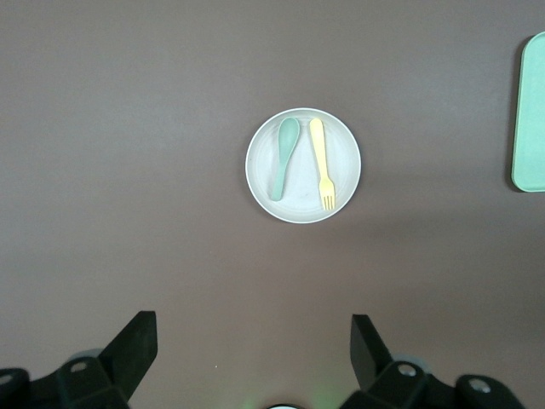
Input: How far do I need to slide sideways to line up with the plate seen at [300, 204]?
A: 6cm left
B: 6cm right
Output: B
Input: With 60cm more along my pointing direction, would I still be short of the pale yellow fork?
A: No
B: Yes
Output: A
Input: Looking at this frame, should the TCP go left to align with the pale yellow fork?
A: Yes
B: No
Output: B
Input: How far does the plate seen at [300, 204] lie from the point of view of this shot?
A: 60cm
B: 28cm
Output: A
